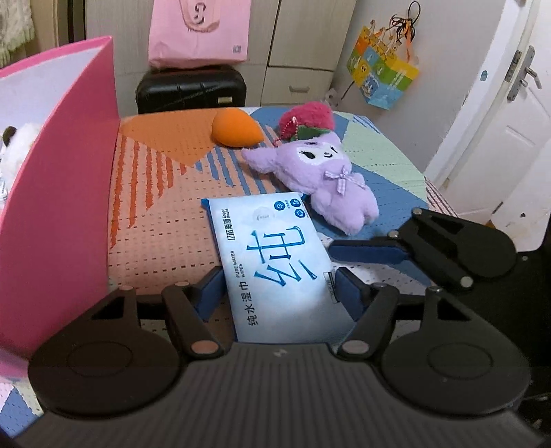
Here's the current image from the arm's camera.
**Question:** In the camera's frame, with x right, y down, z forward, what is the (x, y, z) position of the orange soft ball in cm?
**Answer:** (-4.3, -8.1, 24.2)

